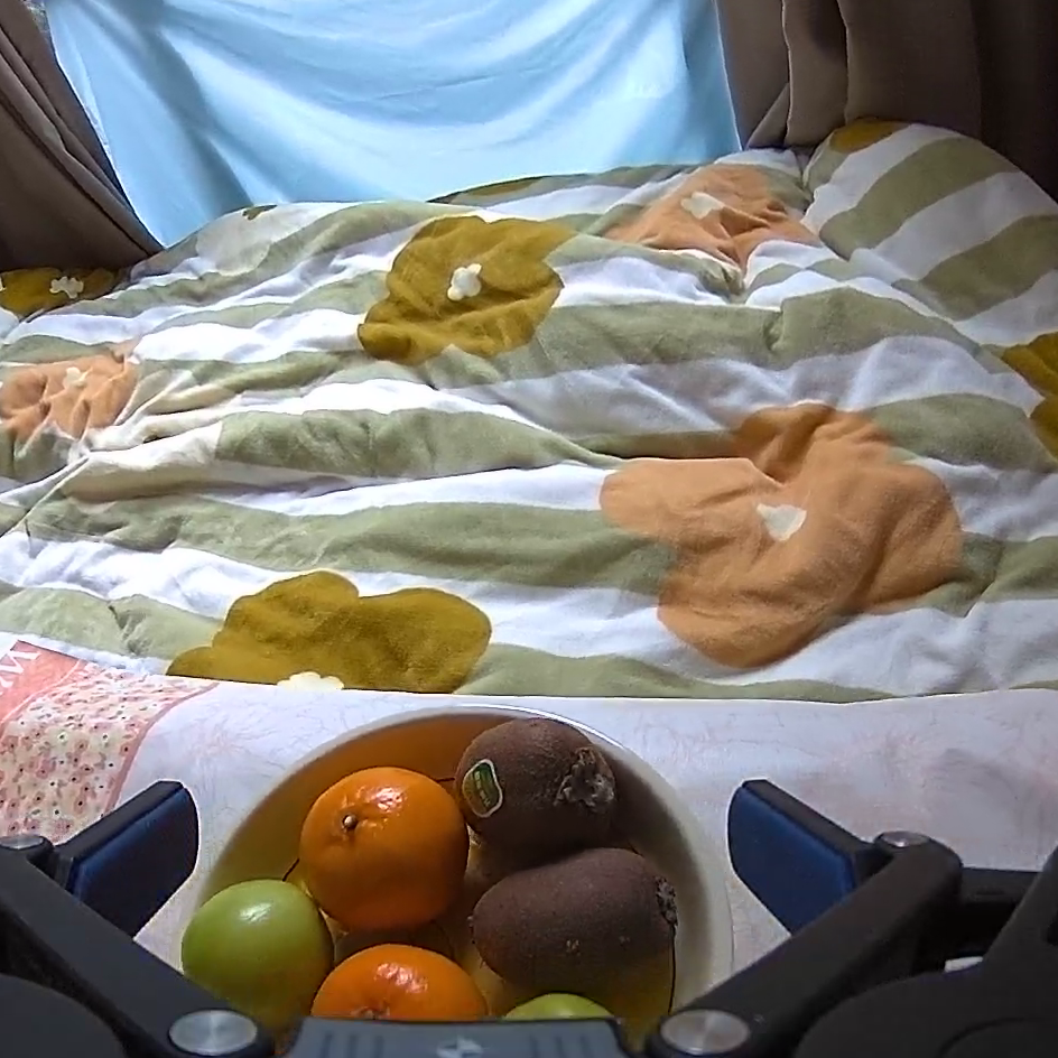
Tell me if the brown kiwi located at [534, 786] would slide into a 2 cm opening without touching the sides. no
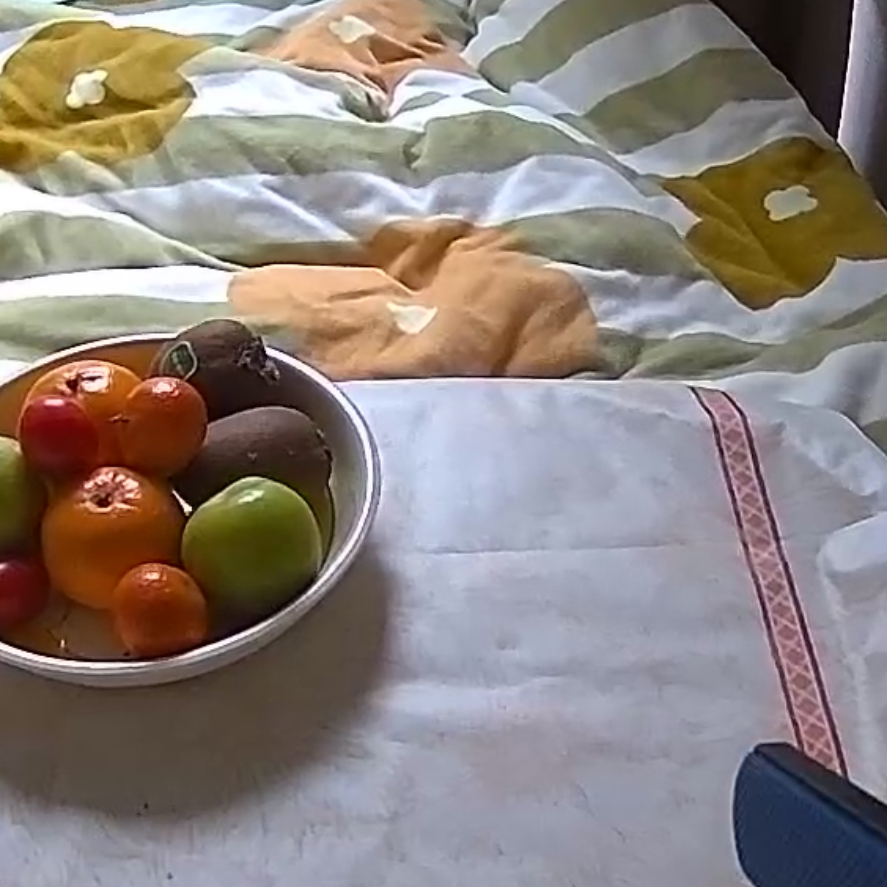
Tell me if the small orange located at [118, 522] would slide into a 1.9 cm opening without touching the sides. no
